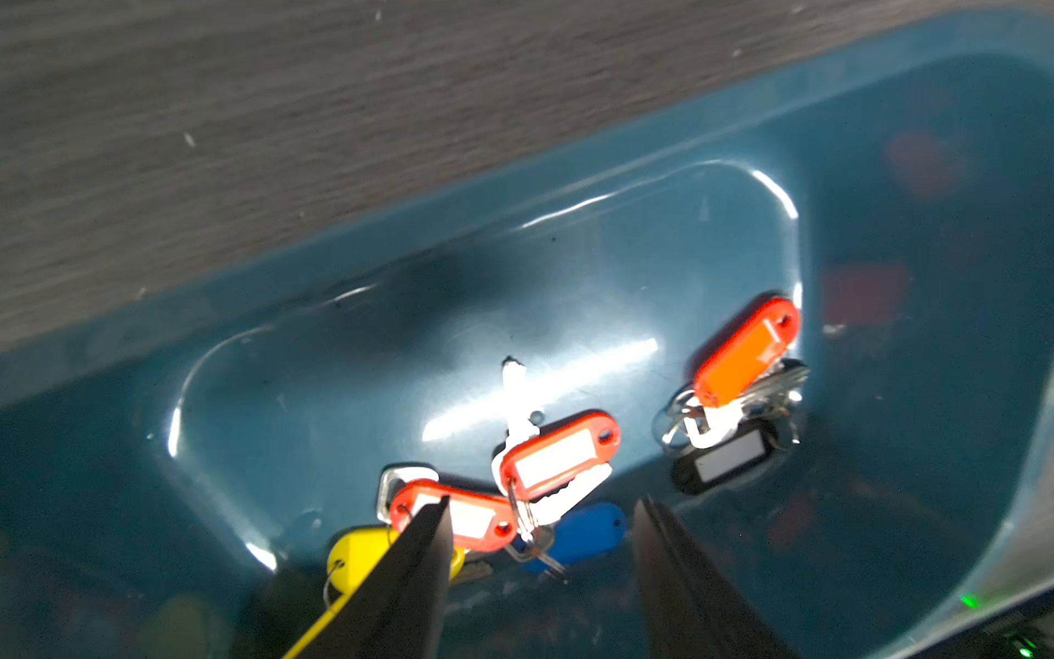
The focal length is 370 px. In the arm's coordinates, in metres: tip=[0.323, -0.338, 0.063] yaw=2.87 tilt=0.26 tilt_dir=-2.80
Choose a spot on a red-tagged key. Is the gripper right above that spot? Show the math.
Red-tagged key: at (550, 458)
Spot straight below the gripper: (508, 435)
Offset right in the image ~ 0.015 m
Offset up in the image ~ -0.009 m
Image right, in the arm's axes = (cos(yaw), sin(yaw)) = (cos(2.87), sin(2.87)) = (-0.963, 0.268)
Image up, in the arm's axes = (-sin(yaw), cos(yaw)) = (-0.268, -0.963)
Move = offset right * image right + offset up * image up = 0.015 * (-0.963, 0.268) + (-0.009) * (-0.268, -0.963) = (-0.012, 0.013) m
Goal = tip + move = (0.323, -0.338) + (-0.012, 0.013) = (0.311, -0.325) m
Length of the move = sqrt((-0.012)**2 + 0.013**2) = 0.018 m
Lined up (within 0.02 m)? 0.018 < 0.02, so yes
